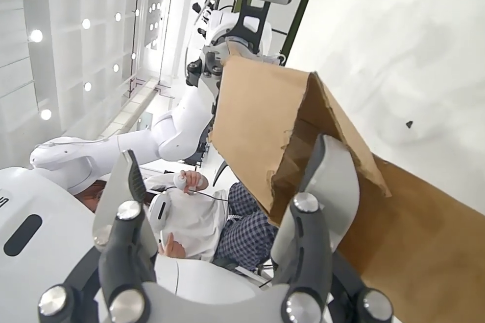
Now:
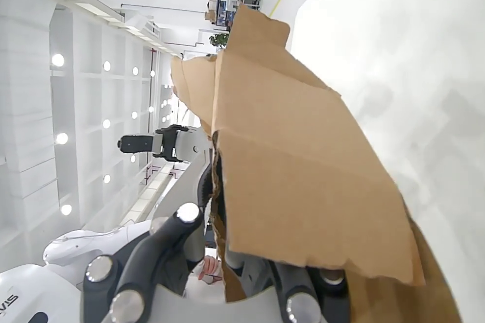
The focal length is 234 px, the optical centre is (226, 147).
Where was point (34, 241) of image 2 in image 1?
[15, 143]
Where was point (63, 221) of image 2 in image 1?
[44, 126]
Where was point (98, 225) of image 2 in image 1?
[80, 133]
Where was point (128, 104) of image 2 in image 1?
[111, 2]
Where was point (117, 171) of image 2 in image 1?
[99, 80]
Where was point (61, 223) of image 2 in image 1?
[41, 128]
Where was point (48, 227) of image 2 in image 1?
[28, 130]
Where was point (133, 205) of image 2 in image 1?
[116, 117]
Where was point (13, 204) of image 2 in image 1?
out of view
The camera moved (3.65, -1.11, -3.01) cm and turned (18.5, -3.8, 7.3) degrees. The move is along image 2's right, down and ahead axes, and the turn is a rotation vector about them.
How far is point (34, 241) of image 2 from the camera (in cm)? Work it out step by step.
Match in image 1: (15, 143)
Lens distortion: too large to triangulate
Depth by eye: about 376.9 cm
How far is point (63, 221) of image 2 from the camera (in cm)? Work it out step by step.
Match in image 1: (44, 126)
Lens distortion: too large to triangulate
Depth by eye: about 433.2 cm
